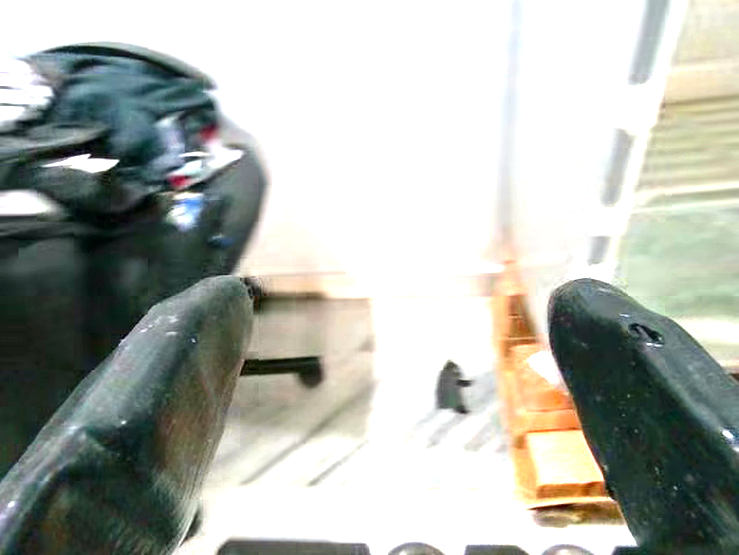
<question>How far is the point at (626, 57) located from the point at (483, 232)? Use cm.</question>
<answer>62.9 centimetres</answer>
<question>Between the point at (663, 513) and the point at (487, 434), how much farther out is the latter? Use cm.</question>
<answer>84.0 centimetres</answer>
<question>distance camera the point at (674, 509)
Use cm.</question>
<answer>6.4 centimetres</answer>
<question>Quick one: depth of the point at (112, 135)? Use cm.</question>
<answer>66.4 centimetres</answer>
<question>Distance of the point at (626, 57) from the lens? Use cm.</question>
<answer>42.6 centimetres</answer>
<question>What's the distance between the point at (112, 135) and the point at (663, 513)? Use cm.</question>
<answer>76.0 centimetres</answer>
